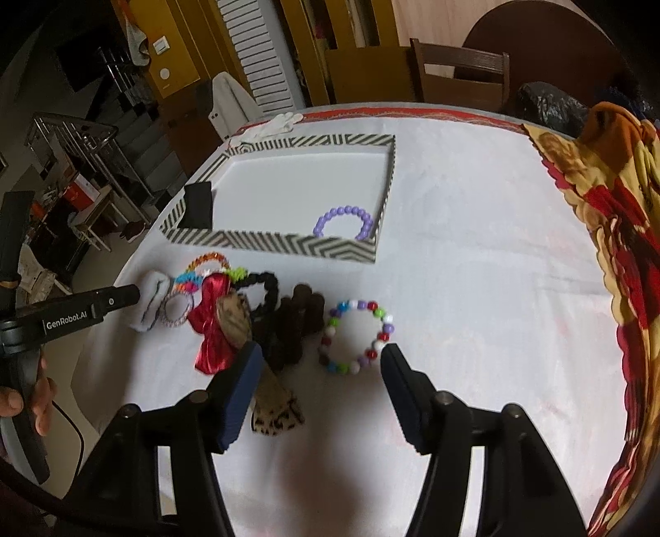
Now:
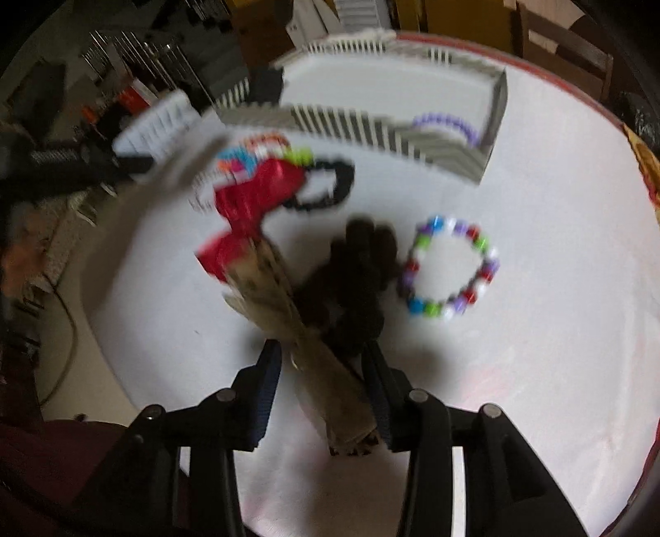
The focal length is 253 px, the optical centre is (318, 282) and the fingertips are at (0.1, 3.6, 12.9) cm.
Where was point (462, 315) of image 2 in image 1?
[368, 368]
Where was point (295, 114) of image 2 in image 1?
[226, 236]
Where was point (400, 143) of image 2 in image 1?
[308, 248]
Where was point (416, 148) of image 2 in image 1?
[320, 249]
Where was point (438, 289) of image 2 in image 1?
[348, 353]
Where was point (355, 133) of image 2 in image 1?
[274, 246]
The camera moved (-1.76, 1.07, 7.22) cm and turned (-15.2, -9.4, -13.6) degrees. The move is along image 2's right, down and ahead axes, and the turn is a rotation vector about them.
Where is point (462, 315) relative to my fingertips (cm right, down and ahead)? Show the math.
In image 1: (368, 368)
Lens distortion: too large to triangulate
Depth ≈ 13.2 cm
Right of the camera ≈ 8.5 cm
Down from the camera ≈ 2.0 cm
From the fingertips = (right, down, depth) − fingertips = (8.5, 2.0, 13.2) − (0.1, 3.6, 12.9) = (8.4, -1.6, 0.3) cm
Between the fingers? no
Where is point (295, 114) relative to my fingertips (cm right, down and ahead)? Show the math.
In image 1: (226, 236)
Lens distortion: too large to triangulate
Depth ≈ 20.3 cm
Right of the camera ≈ -2.3 cm
Down from the camera ≈ -16.1 cm
From the fingertips = (right, down, depth) − fingertips = (-2.3, -16.1, 20.3) − (0.1, 3.6, 12.9) = (-2.4, -19.7, 7.4) cm
Between the fingers? no
